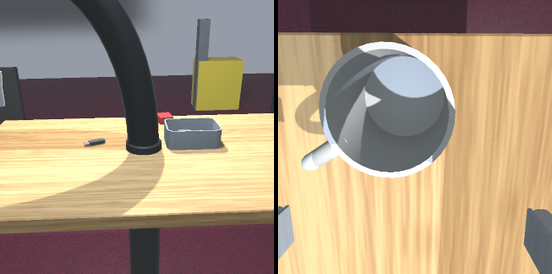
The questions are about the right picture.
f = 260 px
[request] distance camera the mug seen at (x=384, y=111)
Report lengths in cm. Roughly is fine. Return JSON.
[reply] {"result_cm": 20}
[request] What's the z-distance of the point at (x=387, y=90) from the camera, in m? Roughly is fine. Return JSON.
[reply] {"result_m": 0.20}
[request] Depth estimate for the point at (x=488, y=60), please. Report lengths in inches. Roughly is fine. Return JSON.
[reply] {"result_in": 7}
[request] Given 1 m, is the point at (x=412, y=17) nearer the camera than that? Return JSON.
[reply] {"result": true}
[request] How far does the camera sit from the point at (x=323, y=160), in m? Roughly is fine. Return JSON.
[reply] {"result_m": 0.14}
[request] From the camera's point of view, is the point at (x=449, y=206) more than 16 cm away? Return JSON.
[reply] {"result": true}
